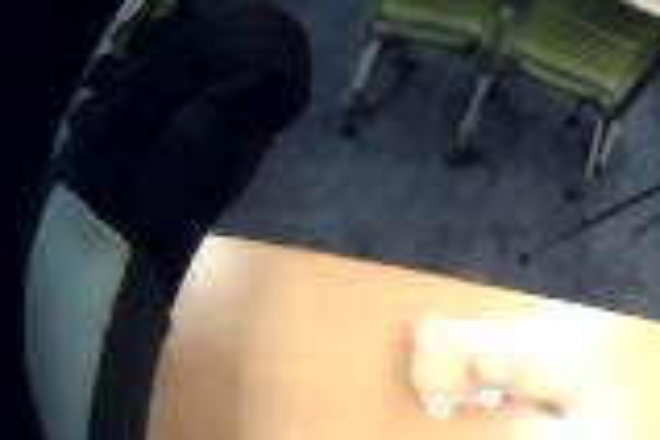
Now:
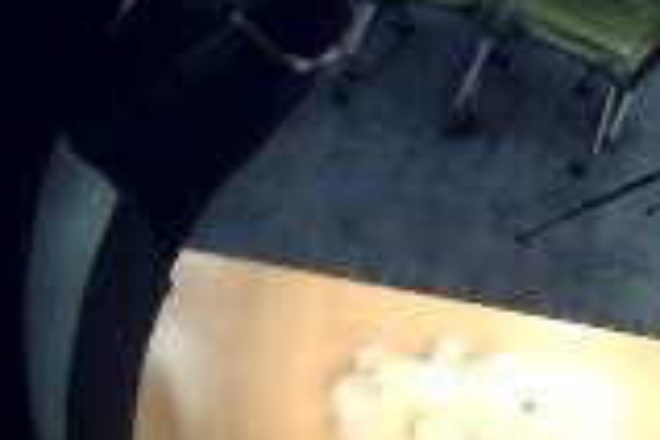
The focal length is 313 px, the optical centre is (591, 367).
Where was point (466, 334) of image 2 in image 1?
[498, 311]
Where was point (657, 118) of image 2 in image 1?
[643, 144]
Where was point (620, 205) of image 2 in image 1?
[612, 225]
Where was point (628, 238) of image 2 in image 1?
[621, 255]
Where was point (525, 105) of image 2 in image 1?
[520, 137]
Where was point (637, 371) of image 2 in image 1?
[628, 344]
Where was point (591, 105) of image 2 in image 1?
[582, 136]
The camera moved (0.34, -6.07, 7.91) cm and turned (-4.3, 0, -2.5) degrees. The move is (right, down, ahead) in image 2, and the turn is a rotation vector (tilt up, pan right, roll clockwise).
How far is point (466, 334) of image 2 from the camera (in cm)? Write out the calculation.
Same point in image 1: (498, 311)
Lens distortion: small
Without the rotation = (498, 311) rotated by (4.3, 0, 2.5) degrees = (500, 282)
Parallax in y = 282 - 334 = -52 px
Pixels from centre = 282 - 367 = -85 px
Depth = (focal length · move down - pixels from centre · move ahead) / parallax = (313 · (-6.07) - (-85) · 7.91) / (-52) = (-1899.91 - (-672.35)) / (-52) = -1227.56 / (-52) = 23.6 cm
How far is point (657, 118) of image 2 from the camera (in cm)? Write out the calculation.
Same point in image 1: (643, 144)
Lens distortion: too large to triangulate
Depth by eye ≈ 137.8 cm
